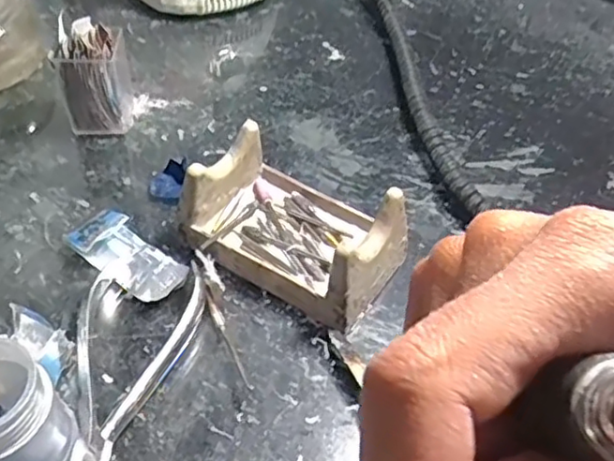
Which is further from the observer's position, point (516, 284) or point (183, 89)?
point (183, 89)

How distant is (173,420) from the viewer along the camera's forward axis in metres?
0.26

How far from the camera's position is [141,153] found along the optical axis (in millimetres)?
363

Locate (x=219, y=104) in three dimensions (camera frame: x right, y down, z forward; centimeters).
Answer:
(-5.4, -7.8, 39.9)

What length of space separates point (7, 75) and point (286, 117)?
0.18 meters

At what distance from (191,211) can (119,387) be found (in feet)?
0.28

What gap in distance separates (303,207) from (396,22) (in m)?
0.19

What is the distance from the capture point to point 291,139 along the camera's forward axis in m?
0.38

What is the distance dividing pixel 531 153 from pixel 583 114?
5.9 cm

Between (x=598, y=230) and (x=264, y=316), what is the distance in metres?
0.20

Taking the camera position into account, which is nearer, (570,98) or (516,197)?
(516,197)

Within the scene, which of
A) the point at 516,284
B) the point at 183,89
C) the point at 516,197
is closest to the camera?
the point at 516,284

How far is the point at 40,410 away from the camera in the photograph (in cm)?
21.3

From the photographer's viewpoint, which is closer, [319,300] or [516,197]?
[319,300]

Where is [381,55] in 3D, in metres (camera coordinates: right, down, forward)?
(0.051, -0.121, 0.445)

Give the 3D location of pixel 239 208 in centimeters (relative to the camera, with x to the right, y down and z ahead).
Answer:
(-3.4, -1.1, 32.1)

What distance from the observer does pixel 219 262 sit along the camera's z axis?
305 mm

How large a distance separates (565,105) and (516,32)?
94mm

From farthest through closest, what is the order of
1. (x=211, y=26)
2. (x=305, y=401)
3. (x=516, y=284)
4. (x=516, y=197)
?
1. (x=211, y=26)
2. (x=516, y=197)
3. (x=305, y=401)
4. (x=516, y=284)

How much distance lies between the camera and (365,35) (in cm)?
46.4

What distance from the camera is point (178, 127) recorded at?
1.241ft

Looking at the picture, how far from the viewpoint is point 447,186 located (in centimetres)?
34.6

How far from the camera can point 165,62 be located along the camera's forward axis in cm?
42.8
